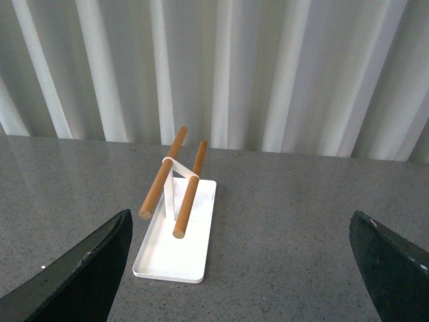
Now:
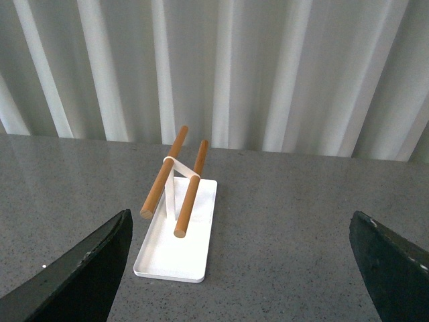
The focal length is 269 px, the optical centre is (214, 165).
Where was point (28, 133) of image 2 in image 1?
[27, 134]
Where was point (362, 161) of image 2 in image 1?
[362, 161]
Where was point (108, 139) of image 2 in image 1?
[107, 139]
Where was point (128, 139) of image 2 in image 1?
[127, 140]
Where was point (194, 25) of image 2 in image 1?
[192, 26]
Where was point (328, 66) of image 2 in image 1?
[326, 66]
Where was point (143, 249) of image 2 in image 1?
[142, 250]
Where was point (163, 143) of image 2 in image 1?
[163, 143]
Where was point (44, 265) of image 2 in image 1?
[43, 266]
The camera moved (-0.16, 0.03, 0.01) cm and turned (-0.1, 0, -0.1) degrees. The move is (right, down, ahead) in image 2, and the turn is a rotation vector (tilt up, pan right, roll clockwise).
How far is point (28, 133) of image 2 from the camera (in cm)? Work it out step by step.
In image 1: (27, 134)
Lens distortion: small
With the camera's turn undone = (27, 134) rotated by (0.1, 0, 0.1) degrees = (27, 133)
Parallax in x = 27 - 28 = -1 px, too small to triangulate
Depth by eye ≈ 76.1 cm
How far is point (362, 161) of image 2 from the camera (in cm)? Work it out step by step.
In image 1: (362, 161)
Lens distortion: small
With the camera's turn undone = (362, 161) rotated by (0.1, 0, 0.1) degrees = (362, 161)
Parallax in x = 362 - 362 = 0 px, too small to triangulate
Depth by eye ≈ 71.3 cm
